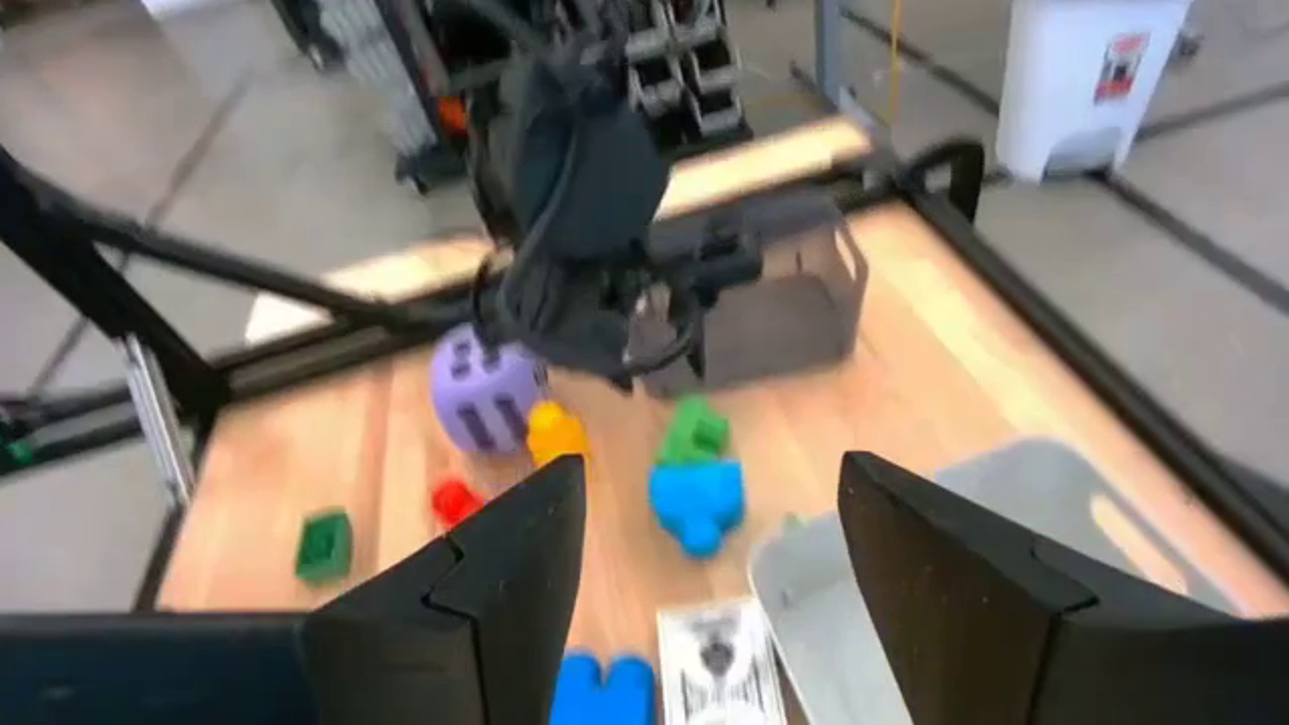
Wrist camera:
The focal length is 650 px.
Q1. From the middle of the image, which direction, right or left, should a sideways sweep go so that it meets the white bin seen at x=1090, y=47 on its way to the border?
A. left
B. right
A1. B.

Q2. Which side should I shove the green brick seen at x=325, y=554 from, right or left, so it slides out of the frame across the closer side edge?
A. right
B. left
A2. A.

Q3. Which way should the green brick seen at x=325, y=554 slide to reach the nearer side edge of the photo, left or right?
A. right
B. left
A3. B.

